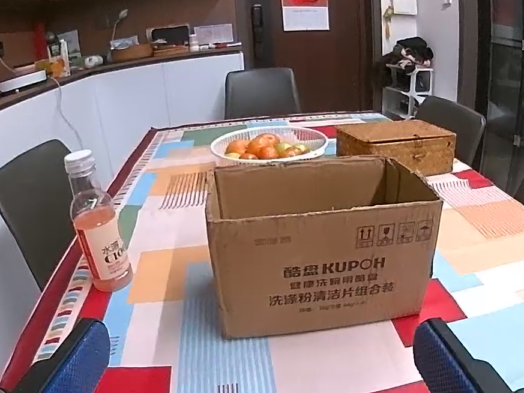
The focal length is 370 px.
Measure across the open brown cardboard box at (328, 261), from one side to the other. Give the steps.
Physical size: about 20.8 cm
Opposite edges: (319, 158), (334, 329)
Size in the image = sqrt((334 - 319)^2 + (329 - 158)^2) = 172 px
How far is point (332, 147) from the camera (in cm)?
97.2
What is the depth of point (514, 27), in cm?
137.1
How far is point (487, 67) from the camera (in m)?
1.684
